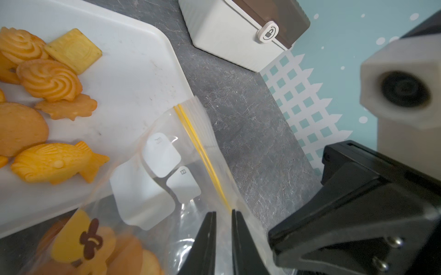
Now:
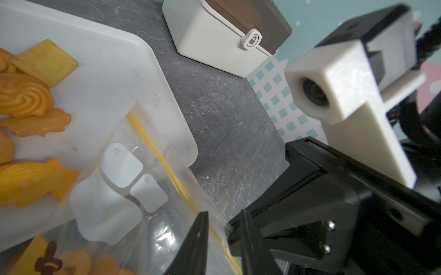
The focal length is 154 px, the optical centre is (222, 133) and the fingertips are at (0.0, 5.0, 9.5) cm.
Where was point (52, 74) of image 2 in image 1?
[80, 62]
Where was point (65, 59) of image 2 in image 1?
[91, 48]
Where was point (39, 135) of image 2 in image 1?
[69, 118]
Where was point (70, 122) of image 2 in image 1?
[96, 108]
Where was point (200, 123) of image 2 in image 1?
[214, 116]
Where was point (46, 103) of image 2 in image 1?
[75, 89]
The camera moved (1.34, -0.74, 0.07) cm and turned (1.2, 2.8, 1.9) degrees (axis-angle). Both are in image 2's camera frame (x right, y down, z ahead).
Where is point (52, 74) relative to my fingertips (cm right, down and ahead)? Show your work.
In image 1: (80, 62)
Lens distortion: small
Corrected for the turn = (80, 62) rotated by (-1.2, -2.8, -1.9) degrees = (64, 68)
Shift in x = 64 - 52 = 12 px
Pixels from centre = 64 - 222 = -158 px
Depth = (focal length × move right - pixels from centre × move ahead) / shift = (154 × 1.34 - (-158) × 0.07) / 12 = (206.36 - (-11.06)) / 12 = 217.42 / 12 = 18.1 cm
Right of the camera ≈ -20.0 cm
Down from the camera ≈ -6.5 cm
Offset = (right, down, depth) - fingertips = (-20.0, -6.5, 18.1) - (0.0, 5.0, 9.5) = (-20.0, -11.5, 8.6) cm
Is that point where the fingertips would close? no
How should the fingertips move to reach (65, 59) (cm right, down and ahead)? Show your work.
In image 1: (91, 48)
Lens distortion: small
Corrected for the turn = (91, 48) rotated by (-1.2, -2.8, -1.9) degrees = (76, 53)
Shift in x = 76 - 65 = 11 px
Pixels from centre = 76 - 222 = -146 px
Depth = (focal length × move right - pixels from centre × move ahead) / shift = (154 × 1.34 - (-146) × 0.07) / 11 = (206.36 - (-10.22)) / 11 = 216.58 / 11 = 19.7 cm
Right of the camera ≈ -20.1 cm
Down from the camera ≈ -8.8 cm
Offset = (right, down, depth) - fingertips = (-20.1, -8.8, 19.7) - (0.0, 5.0, 9.5) = (-20.1, -13.8, 10.2) cm
Is that point where the fingertips would close? no
